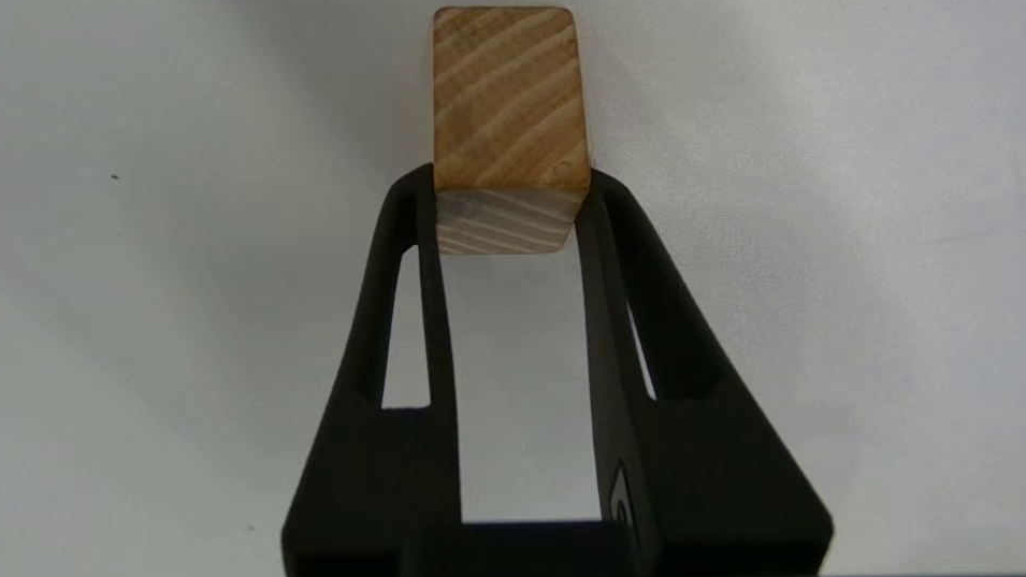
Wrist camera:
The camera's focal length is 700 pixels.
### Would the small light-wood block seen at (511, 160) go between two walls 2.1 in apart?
Yes.

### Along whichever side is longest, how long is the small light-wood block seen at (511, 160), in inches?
Best guess, 1.8 in.

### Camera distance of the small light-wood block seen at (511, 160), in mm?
Approximately 105 mm.

